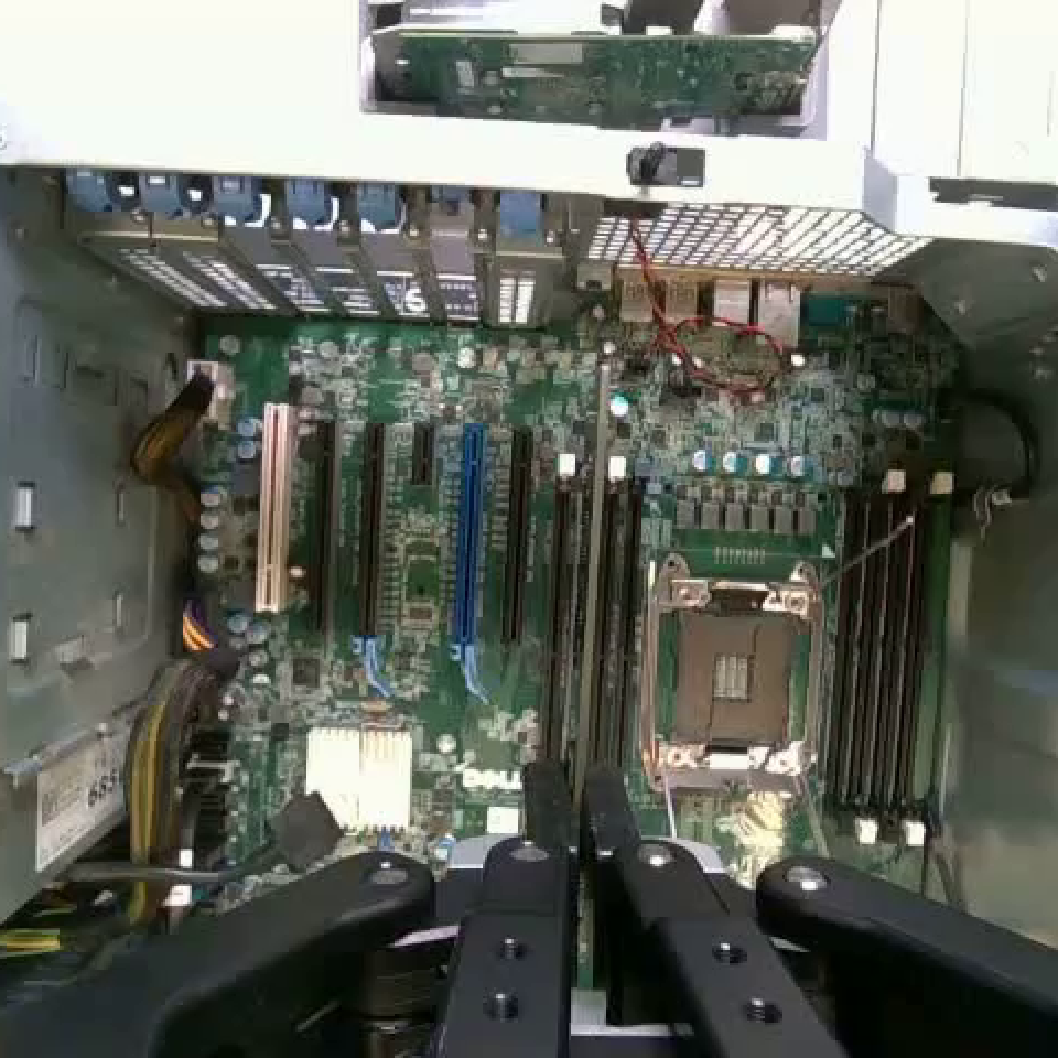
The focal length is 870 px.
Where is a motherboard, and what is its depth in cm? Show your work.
Location: (488, 552)
Edges: (193, 579), (944, 585)
Size in pixels = sqrt((944 - 193)**2 + (585 - 579)**2) = 751 px
True size ~ 32.1 cm
Depth = focal length * true size / size in pixels = 870 * 32.1 / 751 = 37.2 cm
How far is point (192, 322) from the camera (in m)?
0.358
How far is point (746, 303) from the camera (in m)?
0.338
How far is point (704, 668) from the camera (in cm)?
37.1
